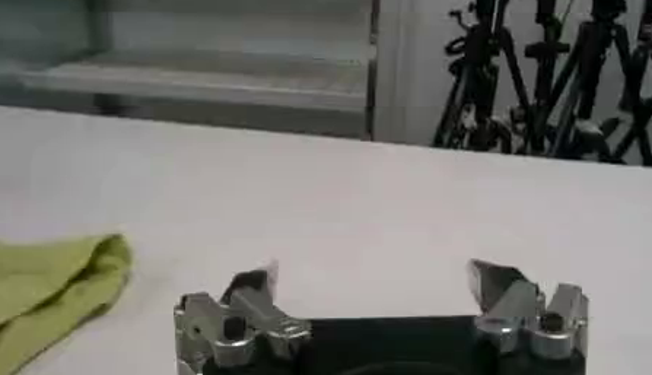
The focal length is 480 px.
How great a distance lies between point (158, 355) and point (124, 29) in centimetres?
148.4

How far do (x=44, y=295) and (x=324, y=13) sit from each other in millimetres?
1207

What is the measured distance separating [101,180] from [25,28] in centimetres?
100.8

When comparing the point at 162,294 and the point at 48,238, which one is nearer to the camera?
the point at 162,294

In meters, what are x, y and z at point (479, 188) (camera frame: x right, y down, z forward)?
(0.167, 0.002, 0.514)

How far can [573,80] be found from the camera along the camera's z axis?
3.654 feet

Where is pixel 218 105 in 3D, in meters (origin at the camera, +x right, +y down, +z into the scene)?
(-0.334, -0.256, 1.540)

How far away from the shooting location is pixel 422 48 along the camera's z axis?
149.0 centimetres

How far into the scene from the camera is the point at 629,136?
1.205m

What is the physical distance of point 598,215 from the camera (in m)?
0.457

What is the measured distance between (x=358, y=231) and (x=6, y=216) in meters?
0.321

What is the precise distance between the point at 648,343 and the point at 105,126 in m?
0.681

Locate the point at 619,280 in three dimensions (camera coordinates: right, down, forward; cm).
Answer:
(23.0, 7.3, 36.0)

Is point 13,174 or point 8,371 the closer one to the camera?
point 8,371

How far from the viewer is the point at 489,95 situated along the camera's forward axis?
103.3 centimetres

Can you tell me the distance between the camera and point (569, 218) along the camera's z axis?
1.492 feet

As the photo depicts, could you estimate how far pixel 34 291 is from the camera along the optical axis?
0.350 m

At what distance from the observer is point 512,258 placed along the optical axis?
0.392 metres

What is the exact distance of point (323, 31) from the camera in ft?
4.639

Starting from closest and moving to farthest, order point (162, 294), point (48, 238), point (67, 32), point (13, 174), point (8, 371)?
point (8, 371) < point (162, 294) < point (48, 238) < point (13, 174) < point (67, 32)

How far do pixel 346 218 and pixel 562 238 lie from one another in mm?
198

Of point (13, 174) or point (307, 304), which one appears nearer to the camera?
point (307, 304)

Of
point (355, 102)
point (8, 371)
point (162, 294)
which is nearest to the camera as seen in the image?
point (8, 371)
